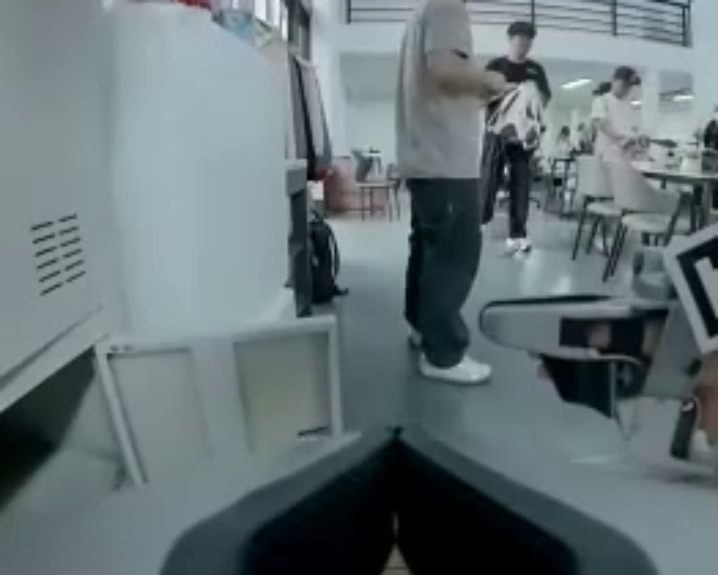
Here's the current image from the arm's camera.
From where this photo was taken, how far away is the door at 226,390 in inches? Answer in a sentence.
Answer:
The depth of the door at 226,390 is 18.1 inches.
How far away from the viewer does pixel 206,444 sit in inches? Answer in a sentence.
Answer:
Judging by eye, pixel 206,444 is 18.9 inches from the camera.
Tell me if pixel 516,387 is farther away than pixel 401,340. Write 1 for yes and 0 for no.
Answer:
0
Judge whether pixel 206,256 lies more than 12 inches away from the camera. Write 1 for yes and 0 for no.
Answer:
1
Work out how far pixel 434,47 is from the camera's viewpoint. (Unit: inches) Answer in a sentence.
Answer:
The depth of pixel 434,47 is 40.4 inches.
